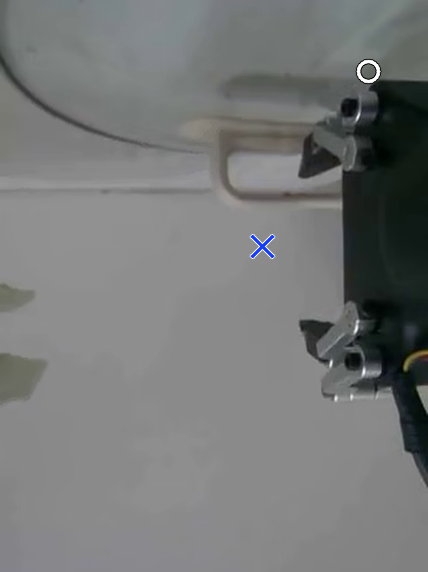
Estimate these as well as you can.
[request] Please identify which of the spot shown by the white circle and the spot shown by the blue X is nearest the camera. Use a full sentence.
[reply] Out of the spot shown by the white circle and the spot shown by the blue X, closest to the camera is the spot shown by the white circle.
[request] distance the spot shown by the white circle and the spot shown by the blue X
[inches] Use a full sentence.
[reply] Measured point to point, the spot shown by the white circle and the spot shown by the blue X are 16.7 inches apart.
